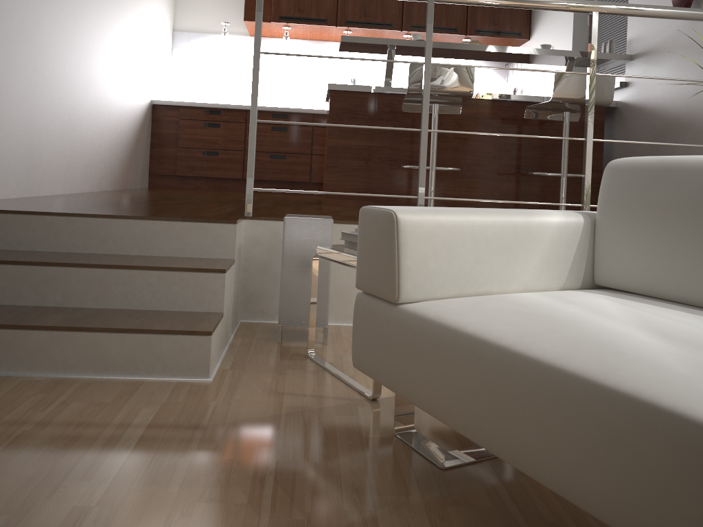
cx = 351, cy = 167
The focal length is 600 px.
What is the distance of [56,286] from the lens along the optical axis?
2.05 meters

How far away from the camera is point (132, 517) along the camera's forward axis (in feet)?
3.62

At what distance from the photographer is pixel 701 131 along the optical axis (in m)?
3.14

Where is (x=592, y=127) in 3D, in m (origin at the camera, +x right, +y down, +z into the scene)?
(1.09, -0.18, 2.72)

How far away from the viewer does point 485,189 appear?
3.97 m

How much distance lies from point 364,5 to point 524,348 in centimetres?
499

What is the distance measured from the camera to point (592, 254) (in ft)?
5.19

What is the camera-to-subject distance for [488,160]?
13.0ft

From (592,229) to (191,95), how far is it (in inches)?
203

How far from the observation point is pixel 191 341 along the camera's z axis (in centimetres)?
183

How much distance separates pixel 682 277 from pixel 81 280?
1817 mm

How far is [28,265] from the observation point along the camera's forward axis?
205 centimetres

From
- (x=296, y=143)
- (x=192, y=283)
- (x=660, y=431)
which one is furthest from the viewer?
(x=296, y=143)

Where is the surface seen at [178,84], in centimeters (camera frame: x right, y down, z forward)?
(-176, -85, 613)

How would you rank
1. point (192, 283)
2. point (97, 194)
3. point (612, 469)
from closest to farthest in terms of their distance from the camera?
point (612, 469), point (192, 283), point (97, 194)

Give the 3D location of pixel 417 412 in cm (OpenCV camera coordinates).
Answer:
(18, 68, 167)

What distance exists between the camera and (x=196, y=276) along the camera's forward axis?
6.84 feet

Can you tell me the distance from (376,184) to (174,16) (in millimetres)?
3409

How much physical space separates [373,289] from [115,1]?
3786mm

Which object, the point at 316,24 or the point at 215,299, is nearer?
the point at 215,299

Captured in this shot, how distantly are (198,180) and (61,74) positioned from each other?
2.15 meters

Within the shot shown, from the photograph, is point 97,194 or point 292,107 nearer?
point 97,194

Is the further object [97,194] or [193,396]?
[97,194]
